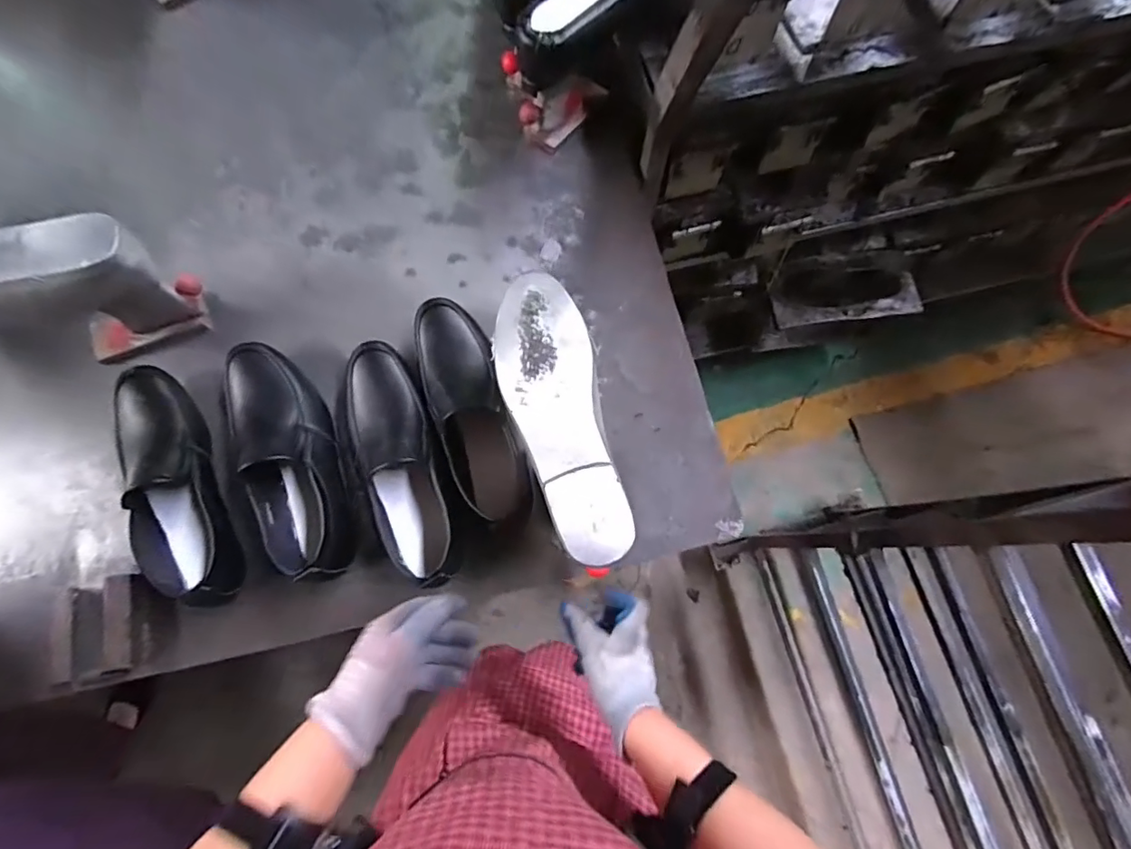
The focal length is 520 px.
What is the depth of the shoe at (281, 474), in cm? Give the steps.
Edge pixels: (259, 342), (308, 577)
Physical size across the line of sight ≈ 28.3 cm
Size in the image = sqrt((308 - 259)^2 + (577 - 342)^2) = 240 px
Depth = focal length * physical size / size in the image = 520 * 28.3 / 240 = 61.3 cm
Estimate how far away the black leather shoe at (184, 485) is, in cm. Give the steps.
Edge pixels: (135, 366), (201, 605)
Physical size across the line of sight ≈ 28.9 cm
Size in the image = sqrt((201 - 135)^2 + (605 - 366)^2) = 248 px
Depth = focal length * physical size / size in the image = 520 * 28.9 / 248 = 60.6 cm
